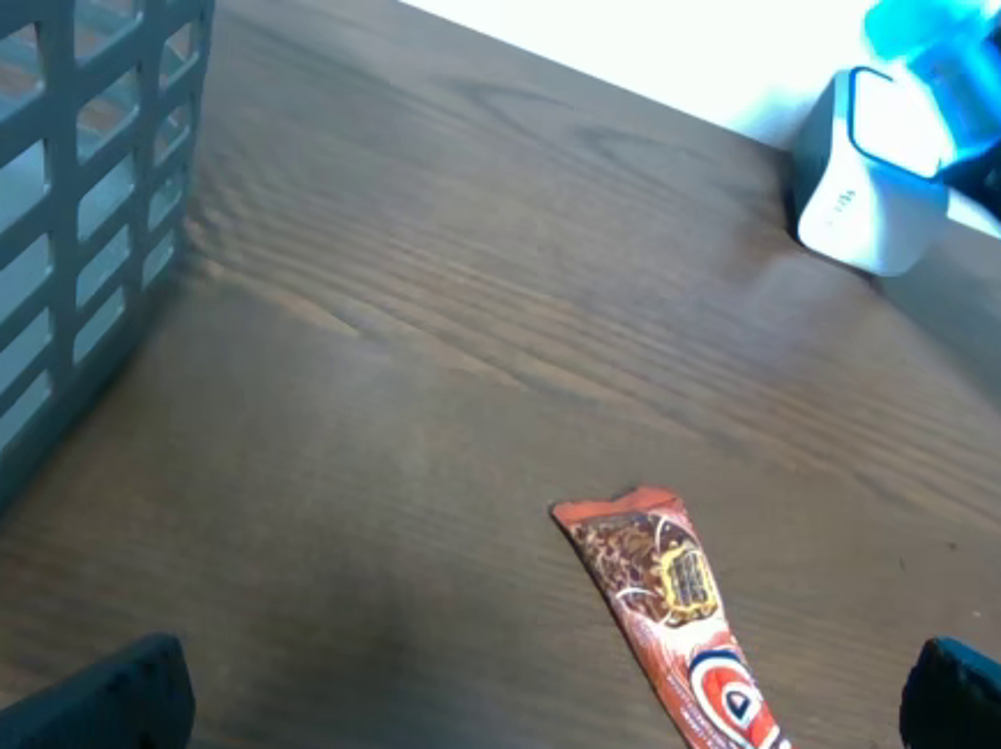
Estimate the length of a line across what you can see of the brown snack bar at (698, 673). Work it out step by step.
Real size ~ 3.2 cm
Endpoints: (660, 695), (740, 649)
Apparent size = sqrt((740 - 660)**2 + (695 - 649)**2) = 92 px
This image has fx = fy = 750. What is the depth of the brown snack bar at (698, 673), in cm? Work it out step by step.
Distance = focal length * real size / apparent size = 750 * 3.2 / 92 = 26.1 cm
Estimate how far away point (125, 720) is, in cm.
8.5
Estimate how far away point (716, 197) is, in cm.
50.0
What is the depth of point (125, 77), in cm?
17.8
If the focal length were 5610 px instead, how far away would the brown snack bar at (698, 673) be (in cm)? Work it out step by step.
Distance = focal length * real size / apparent size = 5610 * 3.2 / 92 = 195.1 cm
